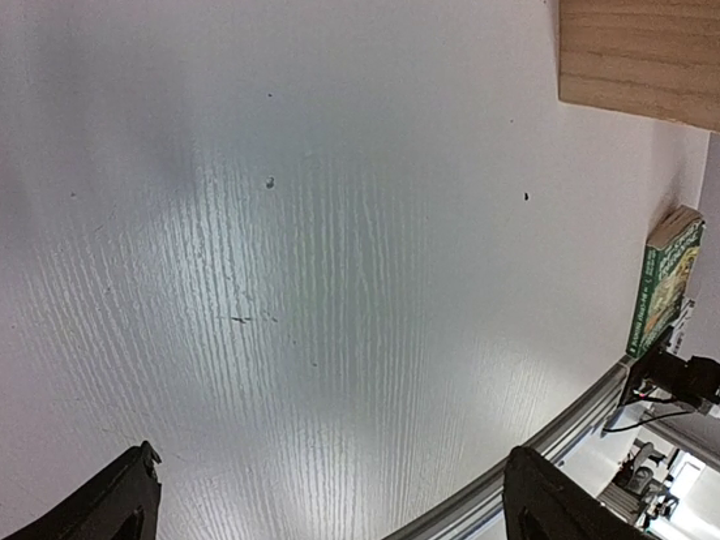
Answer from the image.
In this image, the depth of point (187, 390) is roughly 189 mm.
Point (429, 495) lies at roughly 366 mm from the camera.
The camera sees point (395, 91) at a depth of 196 mm.
